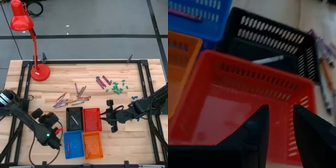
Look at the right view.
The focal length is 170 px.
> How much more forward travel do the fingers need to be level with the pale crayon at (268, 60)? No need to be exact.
The forward distance from the fingertips along the gripper's pointing direction to the pale crayon at (268, 60) is 0.19 meters.
